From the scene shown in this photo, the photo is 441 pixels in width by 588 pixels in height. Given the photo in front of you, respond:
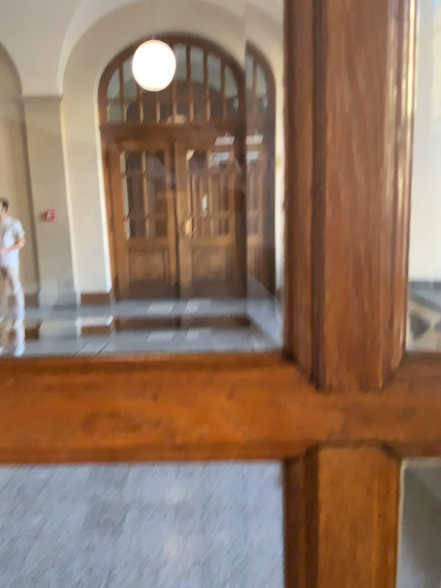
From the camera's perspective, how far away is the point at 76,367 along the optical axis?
28 centimetres

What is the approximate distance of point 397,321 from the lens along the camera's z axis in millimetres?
264

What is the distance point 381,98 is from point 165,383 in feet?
0.62

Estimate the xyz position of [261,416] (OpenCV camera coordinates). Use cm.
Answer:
(2, 7, 27)

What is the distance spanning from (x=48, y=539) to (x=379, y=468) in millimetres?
2506

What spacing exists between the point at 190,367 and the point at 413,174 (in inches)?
6.2

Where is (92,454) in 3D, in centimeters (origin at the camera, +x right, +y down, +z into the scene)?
(-7, 9, 27)

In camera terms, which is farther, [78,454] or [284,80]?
[78,454]

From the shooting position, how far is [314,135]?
0.25 m

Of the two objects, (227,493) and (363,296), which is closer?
(363,296)

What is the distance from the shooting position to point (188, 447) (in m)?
0.26

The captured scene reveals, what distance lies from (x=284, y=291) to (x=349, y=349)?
5 cm

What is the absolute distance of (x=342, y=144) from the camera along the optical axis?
0.24 meters

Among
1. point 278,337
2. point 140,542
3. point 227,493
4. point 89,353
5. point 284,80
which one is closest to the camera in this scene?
point 284,80

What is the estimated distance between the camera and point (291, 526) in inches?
11.3

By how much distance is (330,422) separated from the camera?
0.26m

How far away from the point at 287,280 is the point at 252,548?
2.24 m

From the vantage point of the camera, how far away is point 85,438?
268 millimetres

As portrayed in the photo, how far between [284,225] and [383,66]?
9cm

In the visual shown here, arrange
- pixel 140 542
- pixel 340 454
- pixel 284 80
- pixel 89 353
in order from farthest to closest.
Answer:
pixel 140 542
pixel 89 353
pixel 340 454
pixel 284 80

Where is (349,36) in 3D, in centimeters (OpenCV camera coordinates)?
(6, -12, 23)

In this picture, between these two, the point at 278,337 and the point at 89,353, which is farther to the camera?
the point at 278,337

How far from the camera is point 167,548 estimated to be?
220 cm
